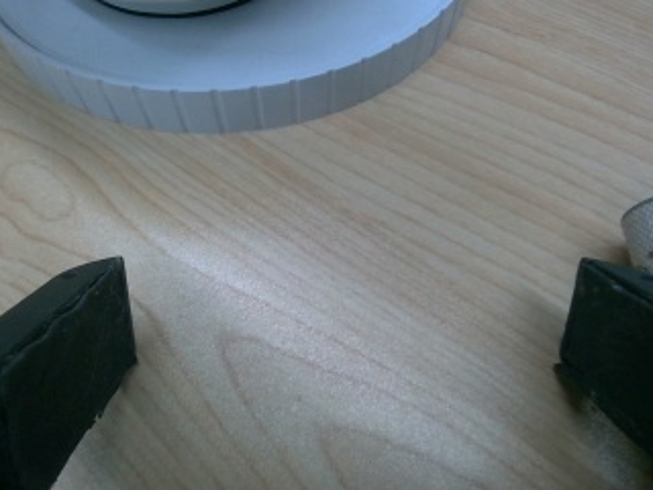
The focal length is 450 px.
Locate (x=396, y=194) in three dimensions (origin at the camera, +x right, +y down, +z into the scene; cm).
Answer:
(1.8, -1.3, 11.4)

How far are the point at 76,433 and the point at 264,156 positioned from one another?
7.8cm

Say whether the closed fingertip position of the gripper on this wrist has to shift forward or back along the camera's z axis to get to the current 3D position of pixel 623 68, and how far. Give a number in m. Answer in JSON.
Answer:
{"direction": "forward", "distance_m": 0.025}

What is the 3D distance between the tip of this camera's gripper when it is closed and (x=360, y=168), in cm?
2.7

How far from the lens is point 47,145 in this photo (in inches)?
4.63

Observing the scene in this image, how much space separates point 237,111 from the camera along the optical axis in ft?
0.379

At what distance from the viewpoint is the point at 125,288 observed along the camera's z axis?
75mm

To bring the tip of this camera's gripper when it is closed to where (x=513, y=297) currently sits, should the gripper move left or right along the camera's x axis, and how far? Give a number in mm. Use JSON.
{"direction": "right", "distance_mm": 38}

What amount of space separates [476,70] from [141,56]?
0.097m

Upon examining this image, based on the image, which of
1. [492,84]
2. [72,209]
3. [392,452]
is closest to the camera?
[392,452]

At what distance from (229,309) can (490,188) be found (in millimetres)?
72

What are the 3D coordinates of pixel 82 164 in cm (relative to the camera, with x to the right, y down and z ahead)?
(-6.5, -2.2, 11.5)

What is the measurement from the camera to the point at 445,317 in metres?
0.100

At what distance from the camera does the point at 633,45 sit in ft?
0.467

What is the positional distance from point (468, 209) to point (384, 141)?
0.029 m

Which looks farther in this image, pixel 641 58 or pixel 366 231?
pixel 641 58

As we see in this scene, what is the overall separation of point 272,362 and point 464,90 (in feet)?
0.311

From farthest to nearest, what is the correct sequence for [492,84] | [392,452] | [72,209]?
[492,84], [72,209], [392,452]

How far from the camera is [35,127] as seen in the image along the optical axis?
0.120 m

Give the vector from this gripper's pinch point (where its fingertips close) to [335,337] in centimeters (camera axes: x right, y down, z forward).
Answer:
(-0.2, 1.4, -1.6)

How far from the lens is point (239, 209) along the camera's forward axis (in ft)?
0.363

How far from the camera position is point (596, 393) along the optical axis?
0.083 metres

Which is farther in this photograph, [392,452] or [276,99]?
[276,99]

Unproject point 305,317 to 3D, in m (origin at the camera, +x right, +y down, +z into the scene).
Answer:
(-0.005, 0.016, 0.099)

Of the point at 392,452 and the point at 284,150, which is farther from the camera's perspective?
the point at 284,150

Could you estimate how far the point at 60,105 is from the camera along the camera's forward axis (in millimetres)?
124

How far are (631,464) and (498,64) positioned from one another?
0.359ft
